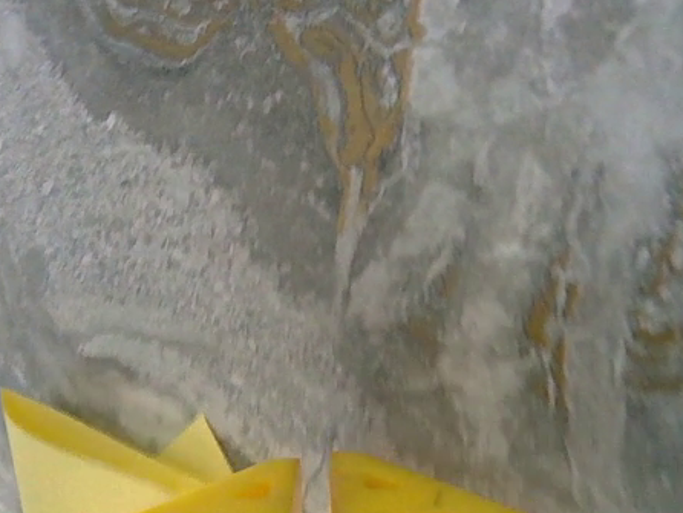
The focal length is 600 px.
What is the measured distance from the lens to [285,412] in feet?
0.353

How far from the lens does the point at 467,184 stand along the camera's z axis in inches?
3.20

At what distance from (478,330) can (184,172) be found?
61mm

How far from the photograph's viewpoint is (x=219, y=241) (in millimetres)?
109

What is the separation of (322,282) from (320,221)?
1.0 centimetres

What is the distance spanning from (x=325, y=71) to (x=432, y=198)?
0.026m

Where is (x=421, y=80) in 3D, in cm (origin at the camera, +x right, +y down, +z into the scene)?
(1.1, -2.4, 8.2)

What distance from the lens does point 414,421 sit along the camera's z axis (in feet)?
0.305

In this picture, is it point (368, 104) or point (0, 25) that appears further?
point (0, 25)

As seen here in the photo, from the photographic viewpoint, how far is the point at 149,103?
11.3cm

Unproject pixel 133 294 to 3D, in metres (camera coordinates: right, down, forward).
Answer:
(-0.045, 0.008, 0.126)

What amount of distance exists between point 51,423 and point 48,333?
24 millimetres

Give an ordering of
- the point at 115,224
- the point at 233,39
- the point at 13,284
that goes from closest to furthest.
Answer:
1. the point at 233,39
2. the point at 115,224
3. the point at 13,284

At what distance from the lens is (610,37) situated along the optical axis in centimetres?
6.9

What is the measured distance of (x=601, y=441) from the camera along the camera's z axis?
0.078m

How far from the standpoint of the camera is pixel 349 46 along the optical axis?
8.7cm

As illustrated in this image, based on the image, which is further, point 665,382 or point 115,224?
point 115,224

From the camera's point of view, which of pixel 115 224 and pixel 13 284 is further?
pixel 13 284

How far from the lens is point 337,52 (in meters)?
0.089

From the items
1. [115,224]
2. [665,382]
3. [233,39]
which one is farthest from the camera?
[115,224]

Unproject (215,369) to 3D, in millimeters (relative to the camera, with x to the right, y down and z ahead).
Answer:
(-25, 22, 116)

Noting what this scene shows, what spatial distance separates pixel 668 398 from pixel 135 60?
0.104m

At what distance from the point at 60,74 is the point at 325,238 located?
0.076m
